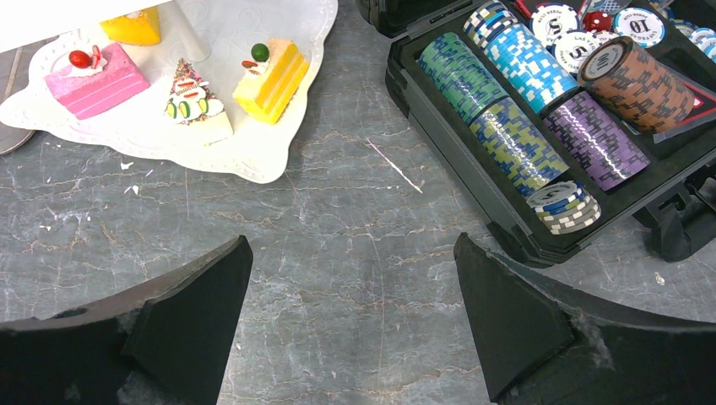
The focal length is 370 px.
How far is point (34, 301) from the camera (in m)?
0.276
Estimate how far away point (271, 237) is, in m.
0.294
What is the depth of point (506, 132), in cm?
25.4
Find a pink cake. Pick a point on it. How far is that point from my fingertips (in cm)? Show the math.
Where the fingertips would meet: pixel (352, 244), depth ≈ 15.0 cm
Pink cake: pixel (88, 89), depth ≈ 29.9 cm
Ahead = object depth − fingertip depth = 29.9 − 15.0 = 14.9 cm
Right of the fingertips ≈ -22.0 cm
Down from the fingertips ≈ -11.2 cm
Distance = √(ahead² + right² + down²) = √(14.9² + (-22.0)² + (-11.2)²) = 28.8 cm
